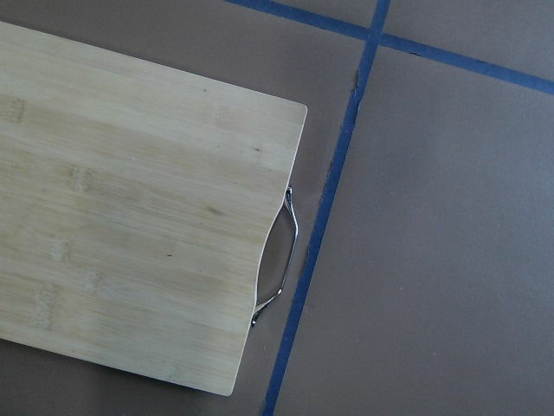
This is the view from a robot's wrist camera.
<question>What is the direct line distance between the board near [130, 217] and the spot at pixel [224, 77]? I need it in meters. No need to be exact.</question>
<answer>roughly 0.14 meters</answer>
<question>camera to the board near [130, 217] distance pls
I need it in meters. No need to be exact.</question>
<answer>roughly 0.31 meters</answer>
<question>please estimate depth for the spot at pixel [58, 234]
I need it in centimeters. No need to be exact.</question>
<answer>roughly 31 centimeters</answer>
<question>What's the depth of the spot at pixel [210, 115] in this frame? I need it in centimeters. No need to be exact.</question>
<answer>roughly 31 centimeters</answer>
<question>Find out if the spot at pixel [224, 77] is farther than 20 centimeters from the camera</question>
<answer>yes</answer>
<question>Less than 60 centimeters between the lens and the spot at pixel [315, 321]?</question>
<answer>yes</answer>
